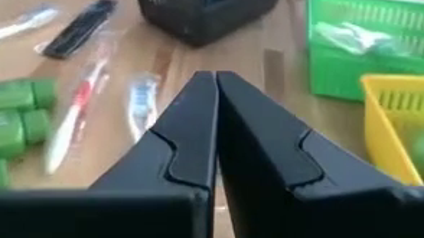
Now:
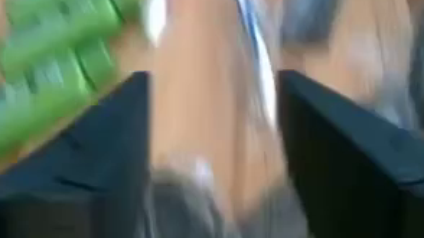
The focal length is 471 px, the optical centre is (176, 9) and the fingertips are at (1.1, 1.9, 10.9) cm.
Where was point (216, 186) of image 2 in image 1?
out of view
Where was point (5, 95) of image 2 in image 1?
out of view
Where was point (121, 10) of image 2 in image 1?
[29, 135]
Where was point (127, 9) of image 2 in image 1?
[35, 135]
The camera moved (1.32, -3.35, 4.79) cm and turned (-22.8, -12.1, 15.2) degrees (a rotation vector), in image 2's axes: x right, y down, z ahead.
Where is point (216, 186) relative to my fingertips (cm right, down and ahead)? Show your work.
Match in image 1: out of view, so can't triangulate
Estimated depth ≈ 22.4 cm
Right of the camera = (x - centre x) · depth / focal length = (216 - 176) · 22.4 / 471 = 1.9 cm
Down from the camera = (y - centre y) · depth / focal length = (186 - 9) · 22.4 / 471 = 8.4 cm
Offset = (right, down, depth) - fingertips = (1.9, 8.4, 22.4) - (1.1, 1.9, 10.9) = (0.8, 6.5, 11.5) cm
Between the fingers? no
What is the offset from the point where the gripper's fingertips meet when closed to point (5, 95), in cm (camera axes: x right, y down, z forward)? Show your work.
Match in image 1: out of view, so can't triangulate
Estimated depth ≈ 26.4 cm
Right of the camera = (x - centre x) · depth / focal length = (5 - 176) · 26.4 / 471 = -9.6 cm
Down from the camera = (y - centre y) · depth / focal length = (95 - 9) · 26.4 / 471 = 4.8 cm
Offset = (right, down, depth) - fingertips = (-9.6, 4.8, 26.4) - (1.1, 1.9, 10.9) = (-10.7, 2.9, 15.5) cm
Between the fingers? no
